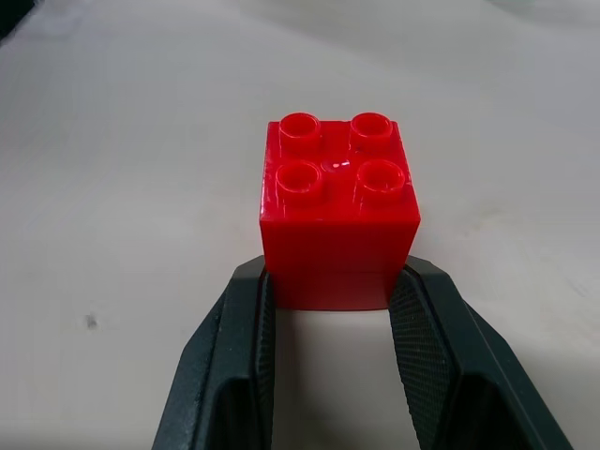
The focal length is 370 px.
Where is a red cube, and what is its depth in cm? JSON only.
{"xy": [340, 217], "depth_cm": 7.2}
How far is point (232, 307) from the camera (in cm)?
7.1
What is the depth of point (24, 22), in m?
0.194
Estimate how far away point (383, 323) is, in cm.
9.7
